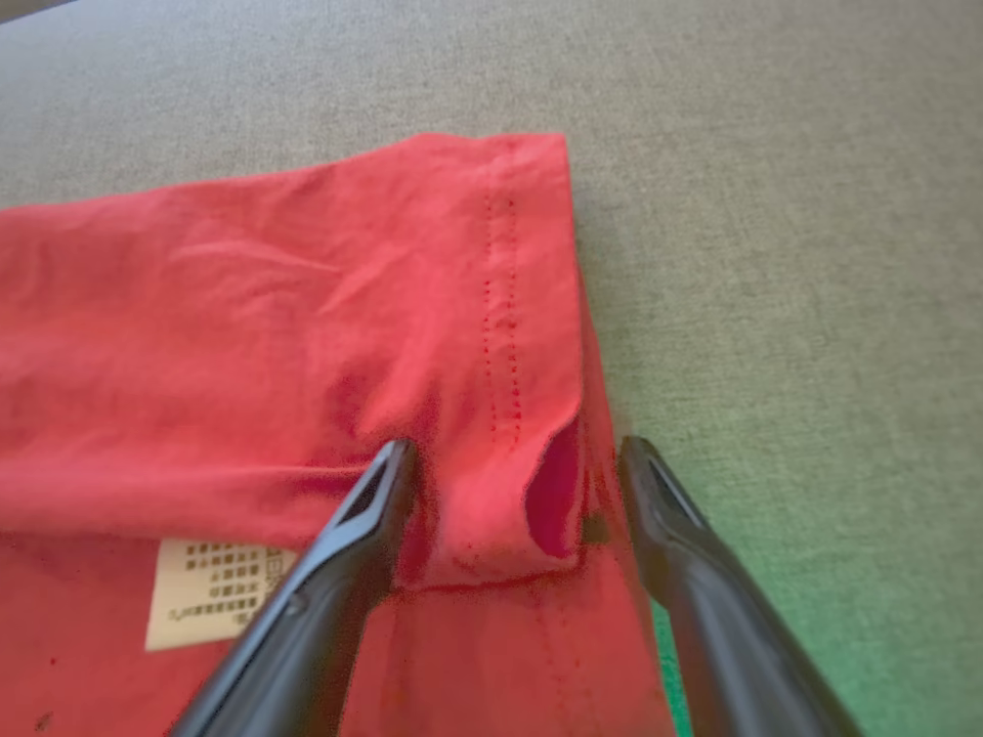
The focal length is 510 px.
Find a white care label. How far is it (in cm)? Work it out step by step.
Pixel: (215, 593)
Opposite edges: (216, 641), (223, 543)
Size in the image = √((223 - 216)² + (641 - 543)²) = 98 px
Real size ≈ 1.9 cm
Distance from the camera = focal length · real size / size in the image = 510 · 1.9 / 98 = 9.9 cm
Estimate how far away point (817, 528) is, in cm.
9.9
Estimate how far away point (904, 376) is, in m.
0.107
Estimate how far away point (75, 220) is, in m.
0.136
